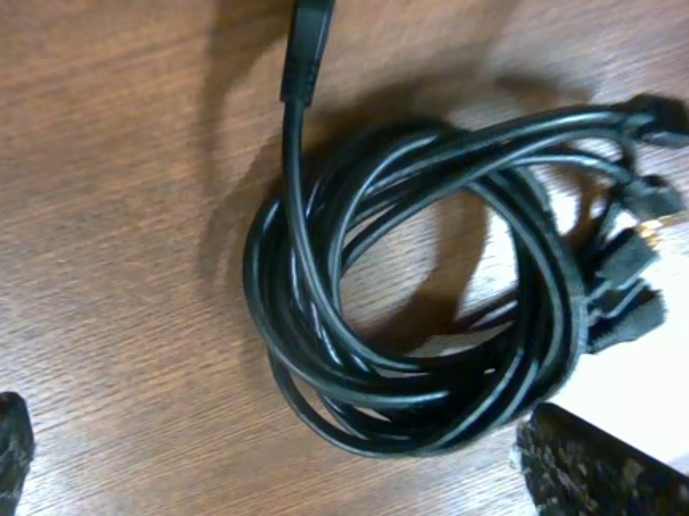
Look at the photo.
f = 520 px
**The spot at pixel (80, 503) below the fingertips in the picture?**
yes

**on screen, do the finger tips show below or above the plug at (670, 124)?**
below

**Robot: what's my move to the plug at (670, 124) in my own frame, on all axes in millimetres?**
121 to the right / 35 up / 90 forward

